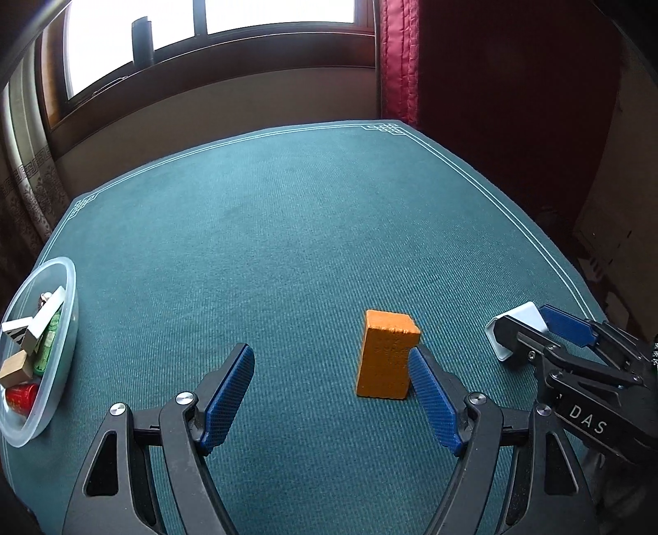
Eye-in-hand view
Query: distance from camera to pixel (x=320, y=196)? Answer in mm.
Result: Estimated at 259mm.
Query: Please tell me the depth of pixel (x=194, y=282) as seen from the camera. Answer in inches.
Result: The camera is 7.3in from pixel (x=194, y=282).
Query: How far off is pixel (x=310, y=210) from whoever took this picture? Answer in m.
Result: Around 0.243m.
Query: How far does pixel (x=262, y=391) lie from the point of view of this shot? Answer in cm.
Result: That's 13.4cm.
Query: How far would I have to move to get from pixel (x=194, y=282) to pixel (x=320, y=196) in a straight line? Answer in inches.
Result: roughly 6.0in
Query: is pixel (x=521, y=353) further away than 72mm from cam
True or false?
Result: True.
